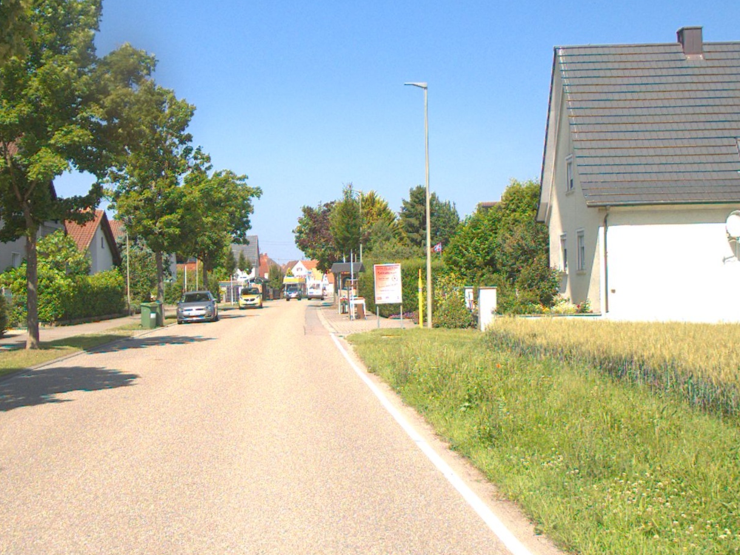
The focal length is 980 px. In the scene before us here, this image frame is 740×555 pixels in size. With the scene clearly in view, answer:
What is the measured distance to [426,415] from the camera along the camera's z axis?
38.5 feet

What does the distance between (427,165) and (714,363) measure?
76.1 feet

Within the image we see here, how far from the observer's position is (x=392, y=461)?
882 cm

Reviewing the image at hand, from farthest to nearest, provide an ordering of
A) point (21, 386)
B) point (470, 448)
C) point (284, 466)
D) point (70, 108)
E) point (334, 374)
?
point (70, 108) > point (334, 374) > point (21, 386) > point (470, 448) > point (284, 466)

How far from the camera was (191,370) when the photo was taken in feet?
61.3

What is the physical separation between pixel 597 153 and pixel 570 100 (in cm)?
247

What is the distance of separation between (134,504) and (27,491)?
1.12m

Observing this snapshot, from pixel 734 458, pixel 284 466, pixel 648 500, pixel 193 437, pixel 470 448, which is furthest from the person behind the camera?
pixel 193 437

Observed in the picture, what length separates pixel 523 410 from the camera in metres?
11.3

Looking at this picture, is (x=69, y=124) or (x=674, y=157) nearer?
(x=69, y=124)

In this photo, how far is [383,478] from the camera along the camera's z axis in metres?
8.10

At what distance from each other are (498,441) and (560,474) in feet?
4.72

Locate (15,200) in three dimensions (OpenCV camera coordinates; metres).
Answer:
(-9.29, -1.93, 25.13)

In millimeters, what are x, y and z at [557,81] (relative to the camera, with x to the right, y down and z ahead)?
(7099, -7106, 37914)

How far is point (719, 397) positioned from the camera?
36.6 feet

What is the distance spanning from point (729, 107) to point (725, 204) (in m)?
4.63

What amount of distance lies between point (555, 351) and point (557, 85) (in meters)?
22.6

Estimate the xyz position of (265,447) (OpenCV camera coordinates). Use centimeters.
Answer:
(-102, 159, 952)

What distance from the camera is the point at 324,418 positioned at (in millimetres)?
11659

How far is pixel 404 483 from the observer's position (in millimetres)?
7852

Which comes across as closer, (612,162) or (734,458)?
(734,458)

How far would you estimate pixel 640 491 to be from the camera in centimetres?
686

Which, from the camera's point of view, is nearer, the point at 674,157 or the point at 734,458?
the point at 734,458
